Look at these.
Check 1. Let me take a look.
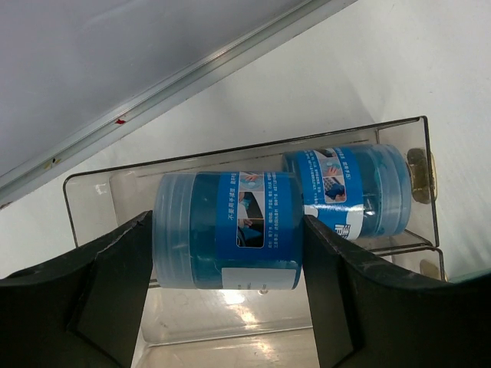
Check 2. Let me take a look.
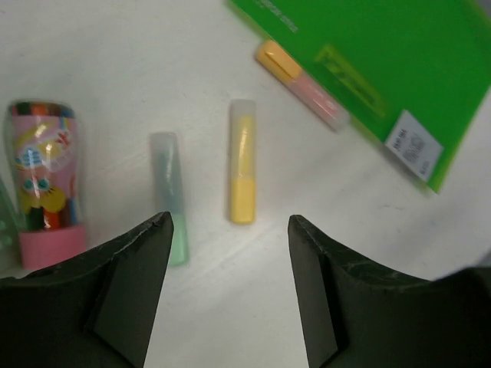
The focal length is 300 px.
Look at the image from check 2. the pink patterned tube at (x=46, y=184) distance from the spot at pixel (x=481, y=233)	48.9 centimetres
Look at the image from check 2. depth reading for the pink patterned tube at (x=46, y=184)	21.4 centimetres
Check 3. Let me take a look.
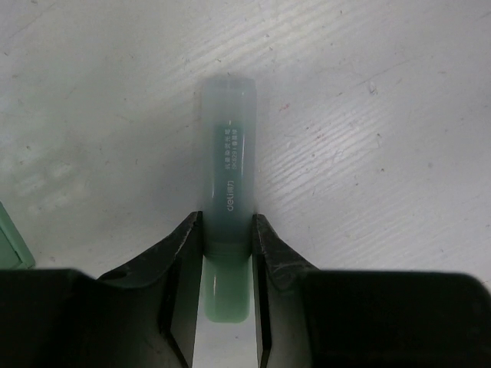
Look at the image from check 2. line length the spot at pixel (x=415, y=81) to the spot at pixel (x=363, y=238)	19.4 centimetres
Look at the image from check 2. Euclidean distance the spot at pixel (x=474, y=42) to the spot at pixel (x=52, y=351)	50.3 centimetres
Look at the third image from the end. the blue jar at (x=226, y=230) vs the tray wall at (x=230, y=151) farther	The tray wall
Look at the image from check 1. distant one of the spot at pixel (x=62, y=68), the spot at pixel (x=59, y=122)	The spot at pixel (x=59, y=122)
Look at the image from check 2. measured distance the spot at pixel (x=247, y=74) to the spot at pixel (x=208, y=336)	26.0 centimetres
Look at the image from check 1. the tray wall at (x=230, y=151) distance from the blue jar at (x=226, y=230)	11.1 centimetres
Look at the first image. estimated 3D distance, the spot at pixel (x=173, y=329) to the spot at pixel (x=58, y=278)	21.7 centimetres
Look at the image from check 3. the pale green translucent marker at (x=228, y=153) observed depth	13.3 centimetres
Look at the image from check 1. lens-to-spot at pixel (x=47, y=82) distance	17.6 centimetres
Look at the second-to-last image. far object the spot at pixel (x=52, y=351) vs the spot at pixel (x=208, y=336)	The spot at pixel (x=208, y=336)
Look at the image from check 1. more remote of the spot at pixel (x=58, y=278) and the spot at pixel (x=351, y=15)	The spot at pixel (x=351, y=15)
